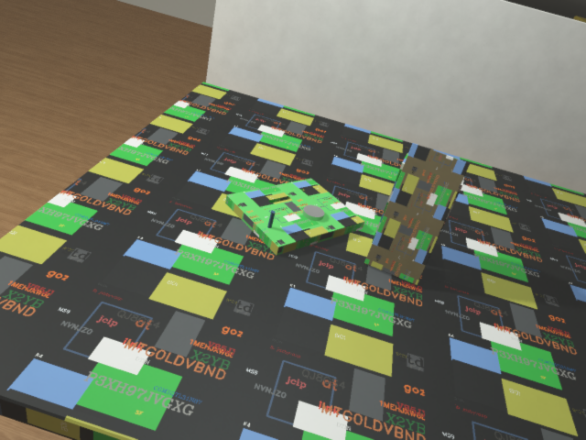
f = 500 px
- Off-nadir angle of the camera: 57°
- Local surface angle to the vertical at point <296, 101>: 0°
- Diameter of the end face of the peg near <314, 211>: 0.03 metres
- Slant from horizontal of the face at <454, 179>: 69°
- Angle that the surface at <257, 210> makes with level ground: 0°
